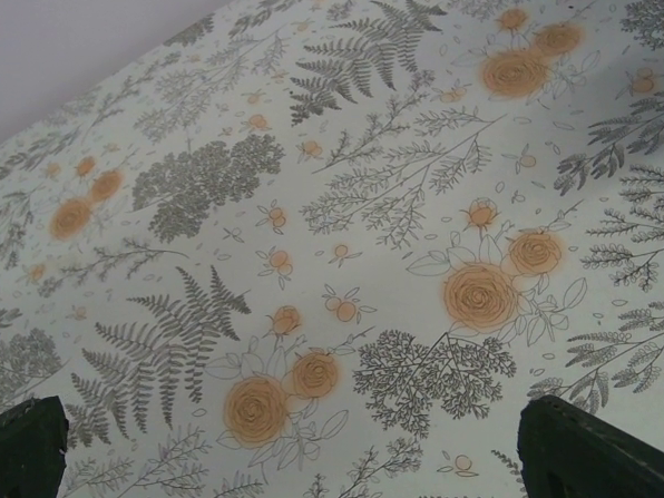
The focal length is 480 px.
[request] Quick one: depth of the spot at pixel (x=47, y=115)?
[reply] About 46.3cm.
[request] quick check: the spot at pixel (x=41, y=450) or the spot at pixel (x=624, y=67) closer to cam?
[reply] The spot at pixel (x=41, y=450).
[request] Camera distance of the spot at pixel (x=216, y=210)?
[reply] About 35.7cm.
